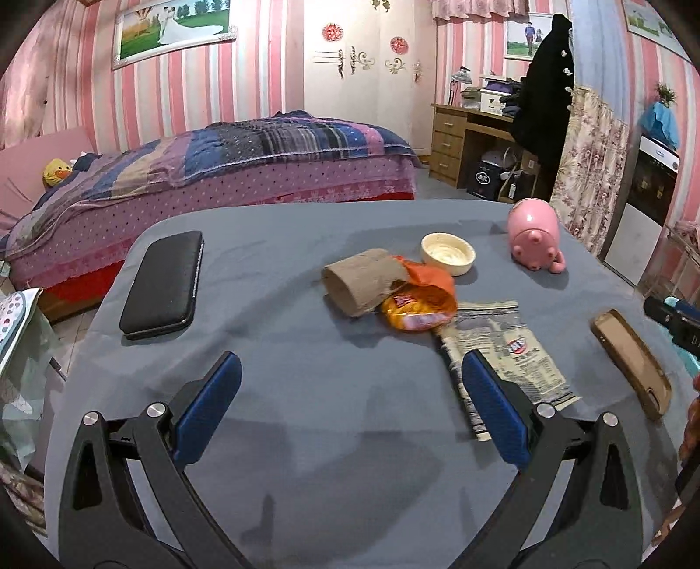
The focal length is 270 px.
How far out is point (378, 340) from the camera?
0.202 m

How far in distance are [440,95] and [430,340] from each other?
3.289 meters

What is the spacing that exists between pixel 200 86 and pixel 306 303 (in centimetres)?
296.3

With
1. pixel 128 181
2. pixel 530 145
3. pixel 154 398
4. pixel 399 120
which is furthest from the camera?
pixel 399 120

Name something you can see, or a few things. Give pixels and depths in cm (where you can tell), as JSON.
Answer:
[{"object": "black case", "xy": [164, 285], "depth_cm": 22.1}, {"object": "orange snack bag", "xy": [418, 302], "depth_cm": 21.6}, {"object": "grey table", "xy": [306, 460], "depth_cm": 12.8}, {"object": "cream bowl", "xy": [449, 254], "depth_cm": 29.0}, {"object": "flat printed wrapper", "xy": [512, 355], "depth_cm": 18.4}, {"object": "brown phone case", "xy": [632, 361]}]

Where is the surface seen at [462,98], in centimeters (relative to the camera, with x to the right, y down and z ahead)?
(113.1, -180.6, 209.6)

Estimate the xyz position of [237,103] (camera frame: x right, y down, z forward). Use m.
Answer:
(-1.167, -1.824, 2.212)

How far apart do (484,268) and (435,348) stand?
13.8cm

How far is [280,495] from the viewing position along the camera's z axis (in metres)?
0.109

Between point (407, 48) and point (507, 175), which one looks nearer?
point (507, 175)

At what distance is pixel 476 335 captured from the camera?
202mm

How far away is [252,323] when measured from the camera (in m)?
0.208

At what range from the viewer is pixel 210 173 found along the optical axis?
83.7cm

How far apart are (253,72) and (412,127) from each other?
72.62 inches

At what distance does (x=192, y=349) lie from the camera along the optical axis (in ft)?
0.587

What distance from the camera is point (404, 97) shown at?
2389 mm

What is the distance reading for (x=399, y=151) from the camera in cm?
113.9

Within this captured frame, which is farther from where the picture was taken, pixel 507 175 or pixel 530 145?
pixel 507 175
